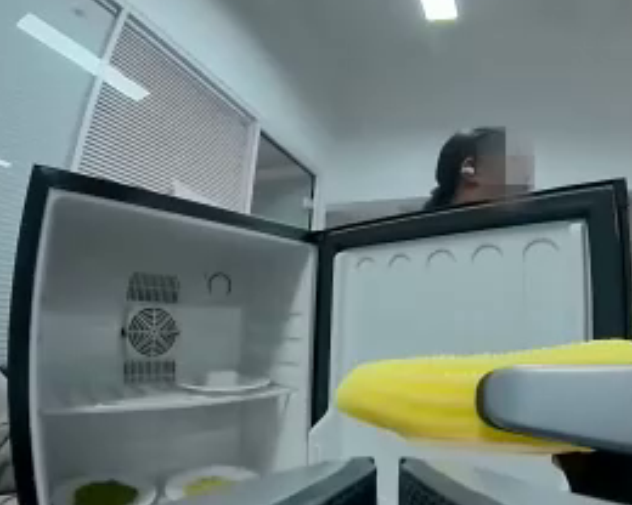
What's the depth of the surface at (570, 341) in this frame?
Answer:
284 mm
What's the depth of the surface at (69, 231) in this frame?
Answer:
481 mm
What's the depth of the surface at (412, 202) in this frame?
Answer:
2873 mm
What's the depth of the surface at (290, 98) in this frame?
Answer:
2799 mm
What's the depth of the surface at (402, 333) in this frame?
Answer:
435 mm
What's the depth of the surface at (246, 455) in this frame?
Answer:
640 mm
